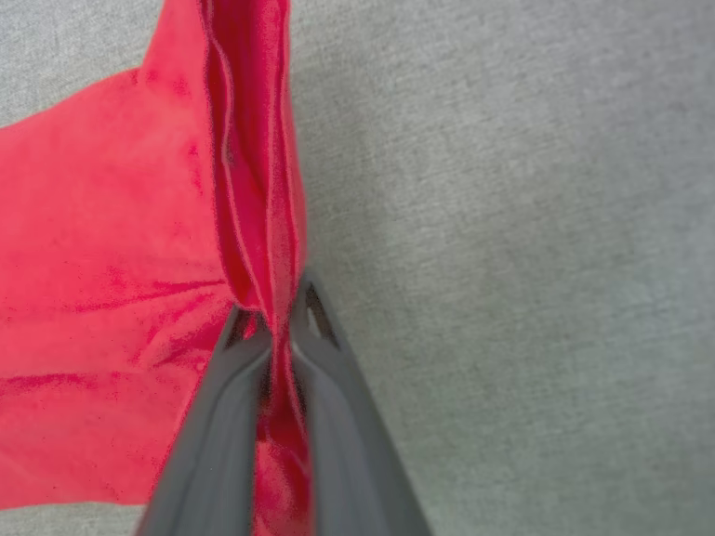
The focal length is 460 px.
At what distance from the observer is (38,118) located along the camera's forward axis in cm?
14.8

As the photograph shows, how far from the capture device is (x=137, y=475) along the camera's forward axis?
14.7 cm

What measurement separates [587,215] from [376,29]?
3.49 inches

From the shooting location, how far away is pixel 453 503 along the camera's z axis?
143 millimetres

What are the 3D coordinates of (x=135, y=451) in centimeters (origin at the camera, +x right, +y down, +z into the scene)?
(-7.4, 6.2, 14.3)

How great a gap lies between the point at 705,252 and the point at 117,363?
0.18m

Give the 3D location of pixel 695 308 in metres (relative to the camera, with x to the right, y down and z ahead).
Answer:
(0.090, 0.011, 0.136)

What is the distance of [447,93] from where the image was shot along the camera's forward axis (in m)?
0.15

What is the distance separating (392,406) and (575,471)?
5.2 cm

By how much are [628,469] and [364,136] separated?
122 mm

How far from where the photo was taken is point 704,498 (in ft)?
0.44

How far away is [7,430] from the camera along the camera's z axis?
14.6cm

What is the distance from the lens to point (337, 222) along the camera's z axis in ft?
0.49

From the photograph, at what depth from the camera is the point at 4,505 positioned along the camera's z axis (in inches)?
6.36

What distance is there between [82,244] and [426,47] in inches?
5.12

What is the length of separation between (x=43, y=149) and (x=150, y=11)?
71 millimetres

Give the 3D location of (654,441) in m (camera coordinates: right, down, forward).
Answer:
(0.079, 0.047, 0.136)

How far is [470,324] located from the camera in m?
0.14
